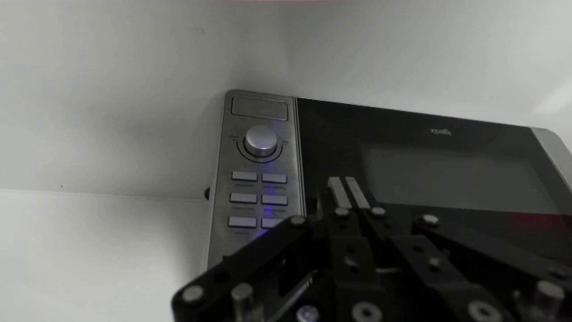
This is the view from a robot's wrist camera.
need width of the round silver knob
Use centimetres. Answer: 3
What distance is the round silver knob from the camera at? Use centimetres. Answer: 29
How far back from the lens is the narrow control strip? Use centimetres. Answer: 26
